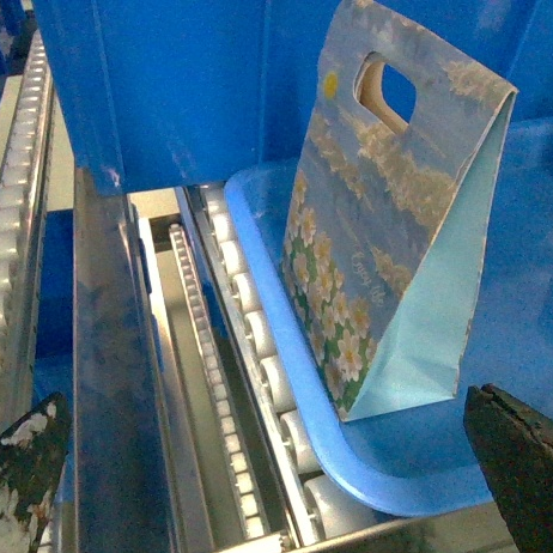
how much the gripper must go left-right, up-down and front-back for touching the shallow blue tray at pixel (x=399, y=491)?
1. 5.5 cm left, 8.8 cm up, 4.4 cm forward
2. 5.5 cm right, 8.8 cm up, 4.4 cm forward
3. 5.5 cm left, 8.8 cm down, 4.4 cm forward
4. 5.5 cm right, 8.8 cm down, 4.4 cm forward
4
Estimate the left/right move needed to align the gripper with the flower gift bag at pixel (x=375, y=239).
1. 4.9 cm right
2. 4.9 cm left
1
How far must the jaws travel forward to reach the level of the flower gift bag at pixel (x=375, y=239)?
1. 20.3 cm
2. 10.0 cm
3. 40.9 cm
2
